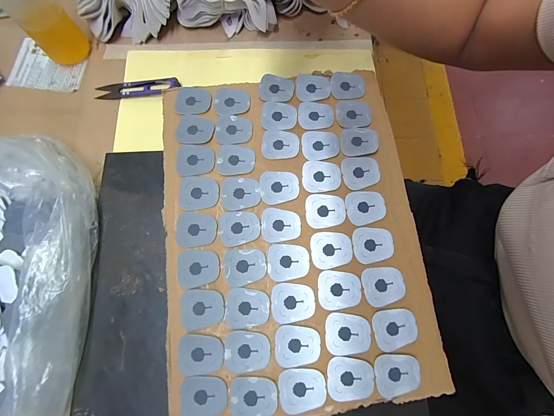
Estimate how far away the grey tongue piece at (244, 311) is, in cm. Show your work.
Opposite edges: (225, 308), (269, 308)
Actual size ~ 3.9 cm
Size in the image = 269 - 225 = 44 px
Focal length ~ 270 px
Distance = focal length * actual size / size in the image = 270 * 3.9 / 44 = 23.9 cm
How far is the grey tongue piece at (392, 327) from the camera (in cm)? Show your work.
Opposite edges: (373, 329), (418, 329)
Actual size ~ 4.0 cm
Size in the image = 418 - 373 = 45 px
Distance = focal length * actual size / size in the image = 270 * 4.0 / 45 = 24.0 cm
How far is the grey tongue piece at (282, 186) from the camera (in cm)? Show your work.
Opposite edges: (260, 188), (299, 188)
Actual size ~ 4.0 cm
Size in the image = 299 - 260 = 39 px
Distance = focal length * actual size / size in the image = 270 * 4.0 / 39 = 27.7 cm
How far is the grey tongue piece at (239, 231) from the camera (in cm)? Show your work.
Opposite edges: (219, 229), (260, 229)
Actual size ~ 4.0 cm
Size in the image = 260 - 219 = 41 px
Distance = focal length * actual size / size in the image = 270 * 4.0 / 41 = 26.3 cm
